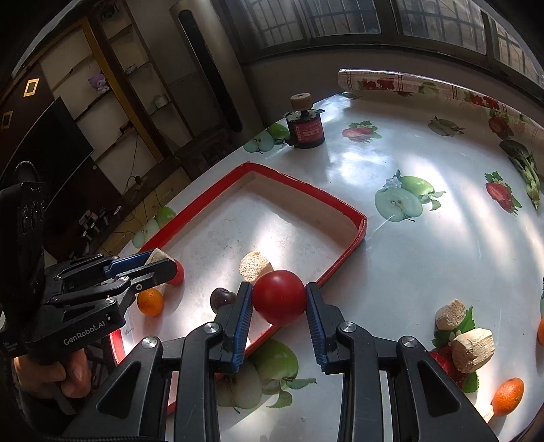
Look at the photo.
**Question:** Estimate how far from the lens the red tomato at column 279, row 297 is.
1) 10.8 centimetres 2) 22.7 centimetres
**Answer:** 1)

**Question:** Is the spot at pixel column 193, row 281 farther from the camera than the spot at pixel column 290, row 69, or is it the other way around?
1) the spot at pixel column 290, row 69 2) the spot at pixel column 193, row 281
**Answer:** 1)

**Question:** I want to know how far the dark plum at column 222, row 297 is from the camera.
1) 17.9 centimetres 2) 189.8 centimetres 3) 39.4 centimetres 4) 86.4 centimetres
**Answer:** 1)

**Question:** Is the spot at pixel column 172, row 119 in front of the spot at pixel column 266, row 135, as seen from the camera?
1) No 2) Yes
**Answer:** 1)

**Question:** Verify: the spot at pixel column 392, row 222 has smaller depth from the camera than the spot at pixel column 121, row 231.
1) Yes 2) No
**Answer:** 1)

